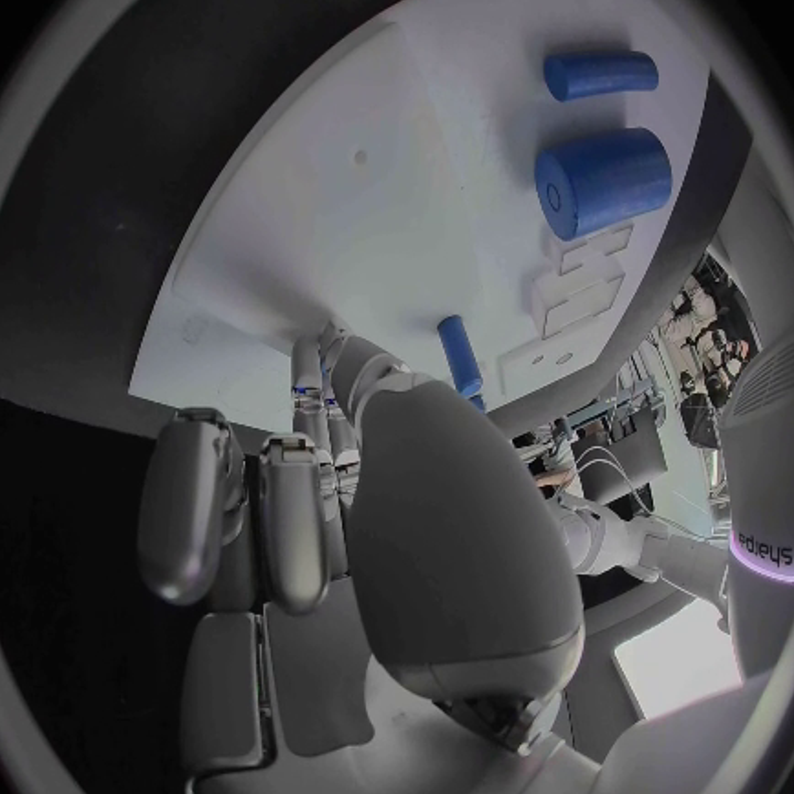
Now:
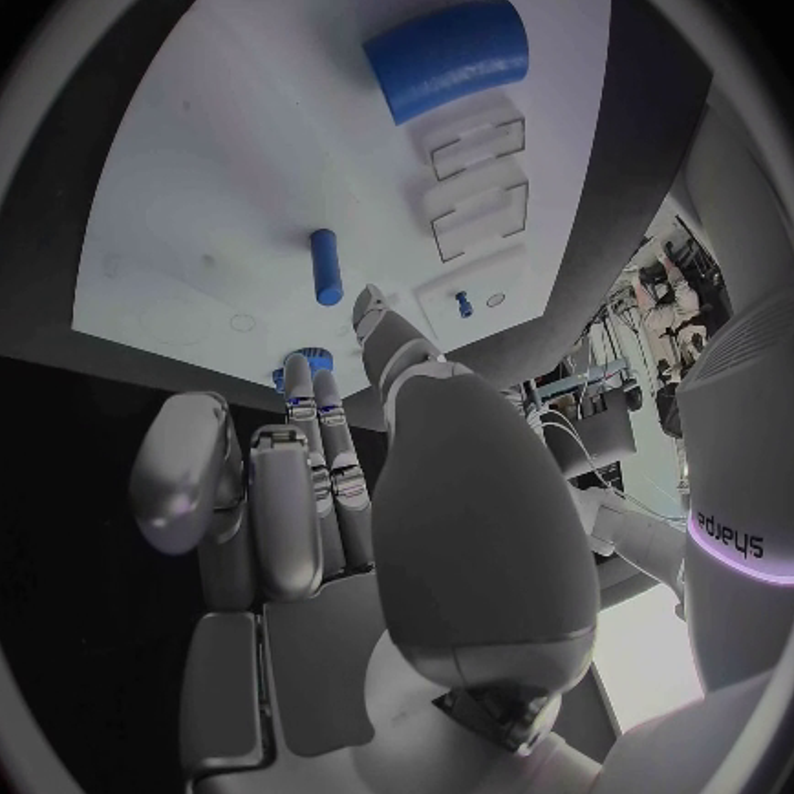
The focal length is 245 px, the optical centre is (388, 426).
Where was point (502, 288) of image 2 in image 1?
[572, 349]
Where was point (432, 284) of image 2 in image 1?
[517, 352]
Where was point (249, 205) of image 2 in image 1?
[381, 282]
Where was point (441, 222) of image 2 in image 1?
[554, 310]
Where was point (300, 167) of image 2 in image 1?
[445, 250]
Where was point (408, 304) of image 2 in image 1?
[491, 369]
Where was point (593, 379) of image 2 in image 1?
[621, 402]
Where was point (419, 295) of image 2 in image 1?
[504, 361]
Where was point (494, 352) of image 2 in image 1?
[546, 397]
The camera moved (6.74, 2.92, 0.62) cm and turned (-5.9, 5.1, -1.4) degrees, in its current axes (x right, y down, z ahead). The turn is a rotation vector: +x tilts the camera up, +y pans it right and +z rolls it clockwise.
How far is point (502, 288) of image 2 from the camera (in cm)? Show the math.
Match in image 1: (572, 349)
Lens distortion: too large to triangulate
Estimated depth ≈ 23.5 cm
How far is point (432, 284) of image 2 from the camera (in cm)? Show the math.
Match in image 1: (517, 352)
Lens distortion: too large to triangulate
Estimated depth ≈ 21.3 cm
